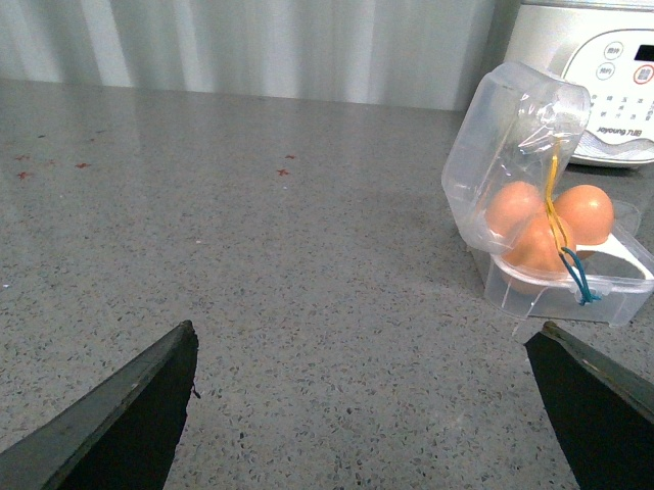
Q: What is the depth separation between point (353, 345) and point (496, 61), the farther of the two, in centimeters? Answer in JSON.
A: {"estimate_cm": 45}
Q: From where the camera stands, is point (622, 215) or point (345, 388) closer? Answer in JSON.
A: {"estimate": "point (345, 388)"}
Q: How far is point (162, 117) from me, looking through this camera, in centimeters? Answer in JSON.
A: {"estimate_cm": 59}
